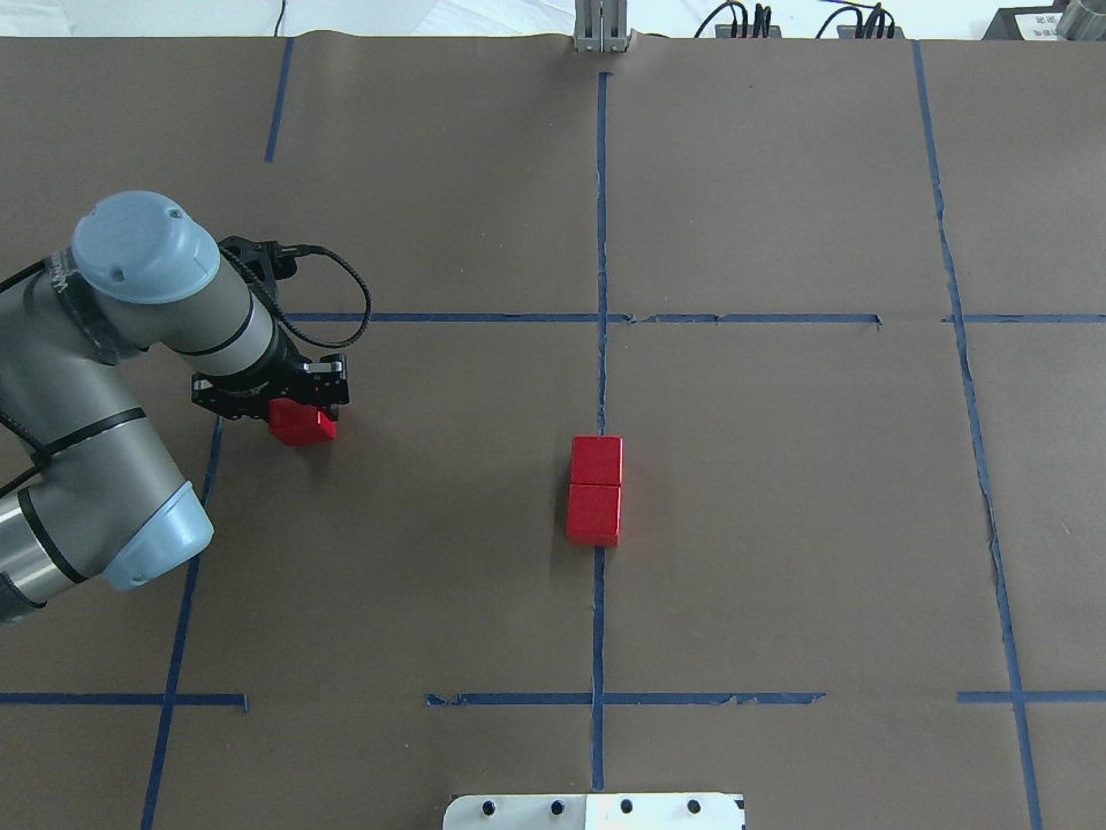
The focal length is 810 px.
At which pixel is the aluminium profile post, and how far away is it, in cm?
(600, 25), 99.2 cm
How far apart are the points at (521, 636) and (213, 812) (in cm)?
30.6
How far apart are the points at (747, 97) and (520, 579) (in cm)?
65.3
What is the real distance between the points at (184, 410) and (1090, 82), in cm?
115.0
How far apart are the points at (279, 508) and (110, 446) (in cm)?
29.1
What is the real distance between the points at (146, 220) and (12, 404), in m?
0.149
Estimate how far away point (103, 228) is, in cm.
51.9
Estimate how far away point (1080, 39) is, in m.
1.047
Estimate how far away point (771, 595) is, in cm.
79.1
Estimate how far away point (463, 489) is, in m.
0.828
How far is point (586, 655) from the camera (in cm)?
76.8
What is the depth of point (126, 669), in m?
0.760
